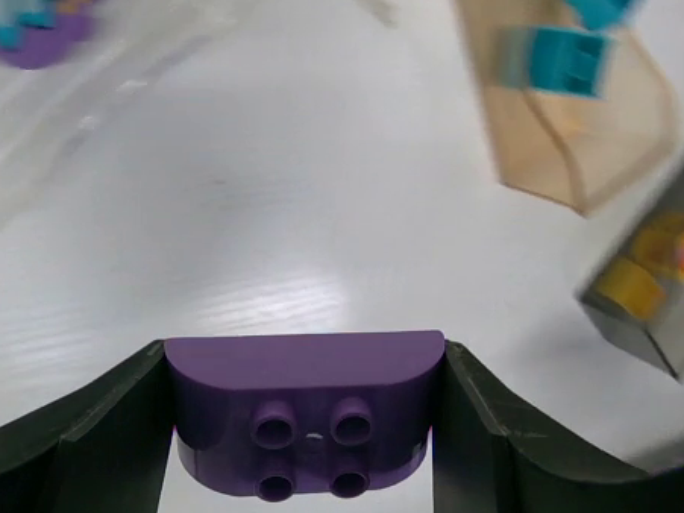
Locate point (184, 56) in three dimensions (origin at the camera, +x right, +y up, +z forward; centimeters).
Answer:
(-7.0, 8.8, 26.5)

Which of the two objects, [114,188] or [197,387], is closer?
[197,387]

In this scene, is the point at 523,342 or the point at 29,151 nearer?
the point at 29,151

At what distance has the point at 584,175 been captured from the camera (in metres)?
0.36

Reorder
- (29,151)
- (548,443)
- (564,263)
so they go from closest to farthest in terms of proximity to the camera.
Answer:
(548,443)
(29,151)
(564,263)

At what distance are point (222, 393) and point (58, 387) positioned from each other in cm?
20.2

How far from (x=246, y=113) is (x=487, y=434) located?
23.2 cm

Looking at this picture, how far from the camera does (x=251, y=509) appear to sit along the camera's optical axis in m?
0.36

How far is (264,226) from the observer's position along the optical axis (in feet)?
1.02

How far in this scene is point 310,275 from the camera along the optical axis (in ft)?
1.09

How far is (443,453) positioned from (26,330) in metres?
0.23

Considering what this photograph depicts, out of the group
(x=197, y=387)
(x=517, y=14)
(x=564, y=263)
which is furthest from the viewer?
(x=564, y=263)

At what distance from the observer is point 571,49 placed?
320 millimetres

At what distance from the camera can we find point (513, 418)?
0.308 ft

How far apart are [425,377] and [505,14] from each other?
0.911 ft

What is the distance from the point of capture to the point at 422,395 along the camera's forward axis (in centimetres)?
12.4

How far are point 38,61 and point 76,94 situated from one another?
4.0 centimetres

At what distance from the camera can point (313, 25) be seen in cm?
29.1

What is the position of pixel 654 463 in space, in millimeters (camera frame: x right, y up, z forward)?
(321, -213, 613)

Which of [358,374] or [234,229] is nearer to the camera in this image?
[358,374]

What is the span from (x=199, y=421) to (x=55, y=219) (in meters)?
0.17

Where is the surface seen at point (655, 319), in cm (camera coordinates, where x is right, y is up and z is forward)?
(24.8, -5.0, 47.9)

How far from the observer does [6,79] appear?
23.3cm
